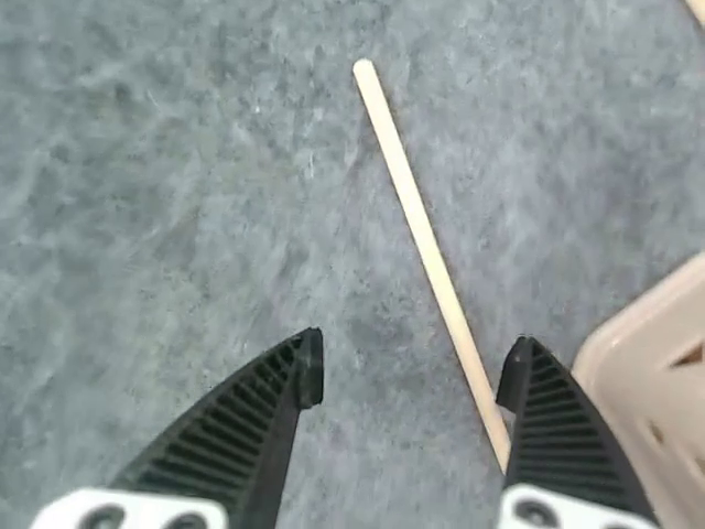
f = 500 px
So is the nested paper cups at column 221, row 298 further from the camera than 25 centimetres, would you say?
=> no nested paper cups in this image
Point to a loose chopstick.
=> column 424, row 248
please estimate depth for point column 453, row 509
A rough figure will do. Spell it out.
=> sixteen centimetres
